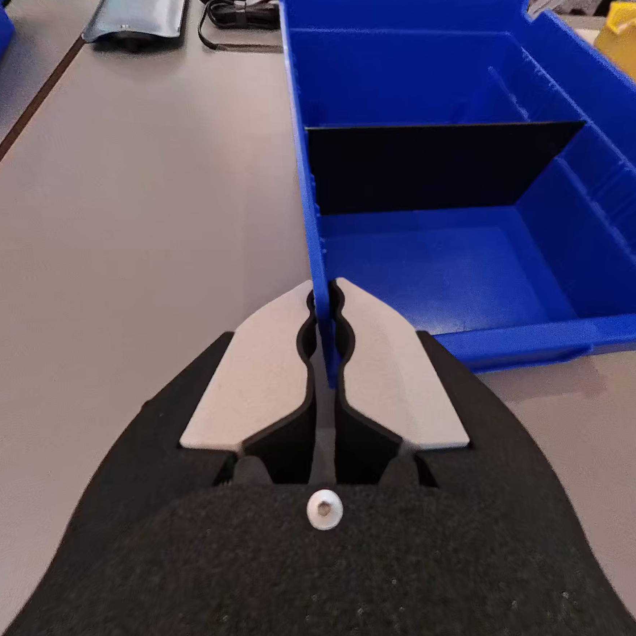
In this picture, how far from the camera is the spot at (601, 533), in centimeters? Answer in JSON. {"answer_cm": 15.4}
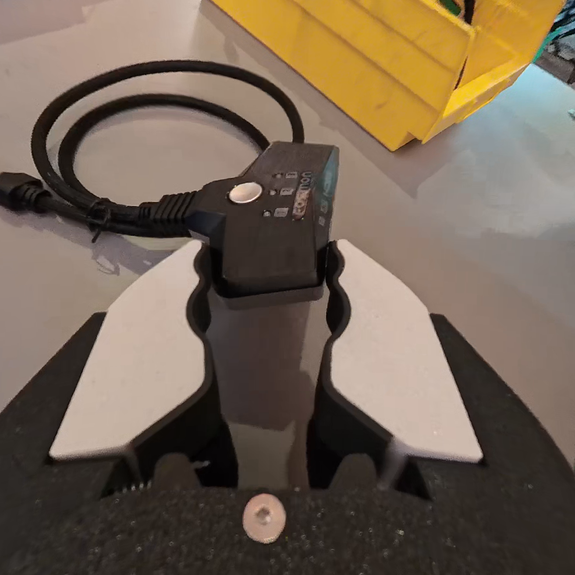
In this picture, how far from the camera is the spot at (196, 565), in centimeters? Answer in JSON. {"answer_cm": 4.6}
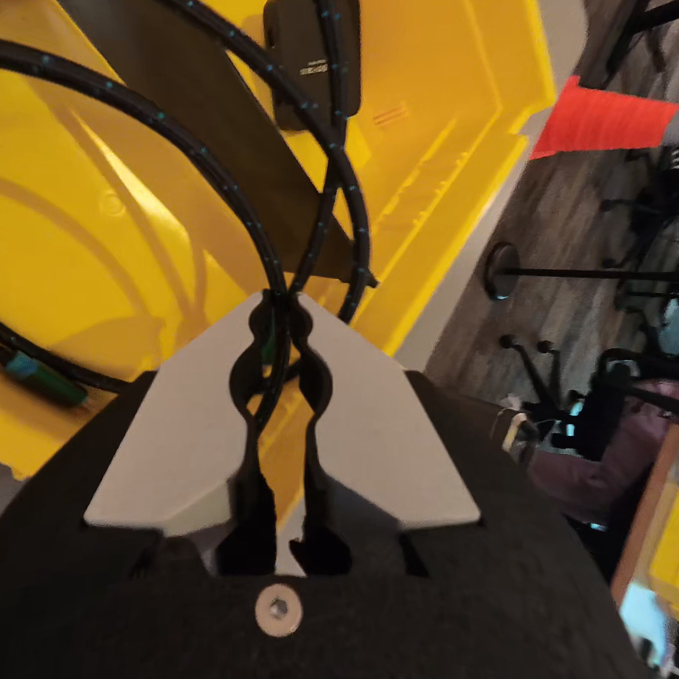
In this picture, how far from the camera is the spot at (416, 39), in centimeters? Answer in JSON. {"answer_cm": 22.8}
